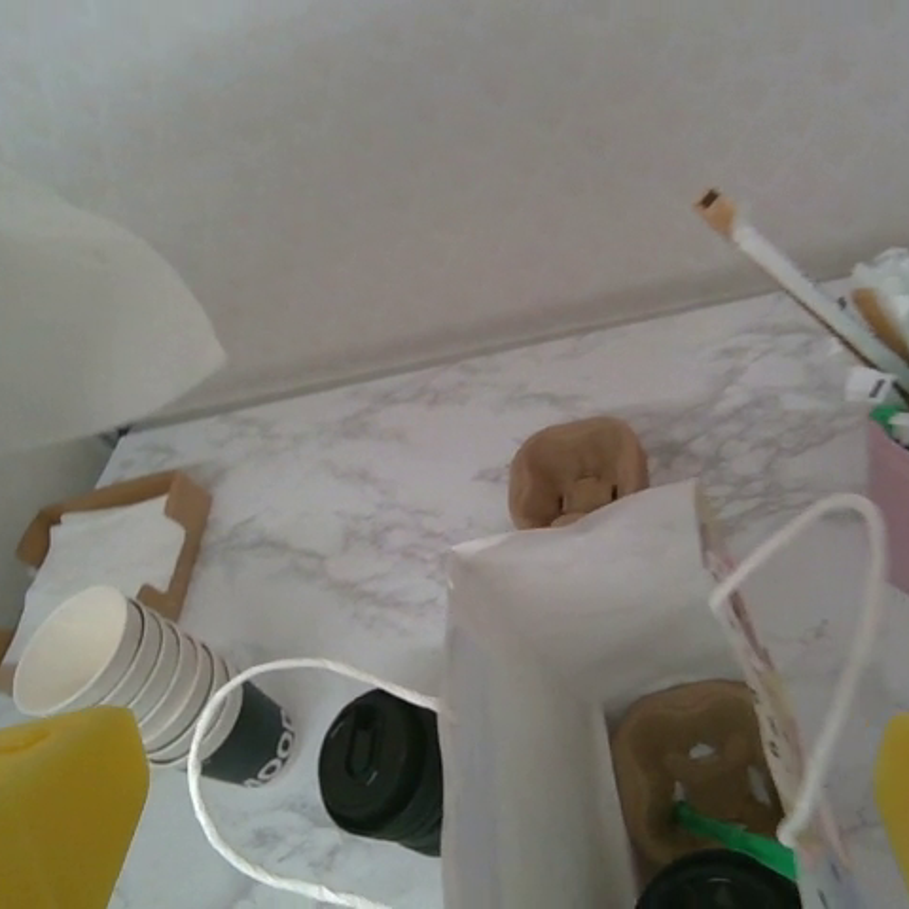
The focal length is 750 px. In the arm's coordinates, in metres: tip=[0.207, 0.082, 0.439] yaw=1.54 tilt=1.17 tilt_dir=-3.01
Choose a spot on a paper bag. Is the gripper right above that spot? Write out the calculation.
Paper bag: pixel (542, 642)
Going straight down, the gripper lands: below the picture
Offset right in the picture ~ -0.082 m
Offset up in the picture ~ 0.153 m
Picture right, in the arm's axes = (cos(yaw), sin(yaw)) = (cos(1.54), sin(1.54)) = (0.031, 1.000)
Picture up, in the arm's axes = (-sin(yaw), cos(yaw)) = (-1.000, 0.031)
Move = offset right * picture right + offset up * picture up = -0.082 * (0.031, 1.000) + 0.153 * (-1.000, 0.031) = (-0.156, -0.077) m
Goal = tip + move = (0.207, 0.082) + (-0.156, -0.077) = (0.051, 0.005) m
Distance to move = sqrt((-0.156)**2 + (-0.077)**2) = 0.174 m
Lined up (within 0.02 m)? 0.174 >= 0.02, so no
